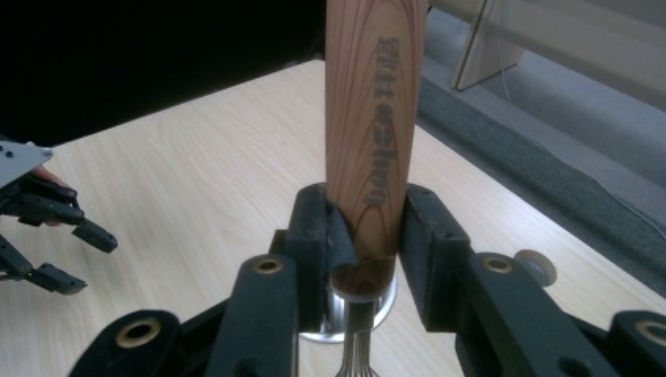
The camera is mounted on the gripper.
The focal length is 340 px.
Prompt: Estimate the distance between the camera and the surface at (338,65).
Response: Estimated at 8.1cm.

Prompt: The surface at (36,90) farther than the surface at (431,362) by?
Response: Close to 69.0cm.

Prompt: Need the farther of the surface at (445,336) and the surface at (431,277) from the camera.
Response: the surface at (445,336)

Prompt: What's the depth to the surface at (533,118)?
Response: Maybe 157.8cm.

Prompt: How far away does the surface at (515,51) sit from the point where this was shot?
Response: About 178.5cm from the camera.

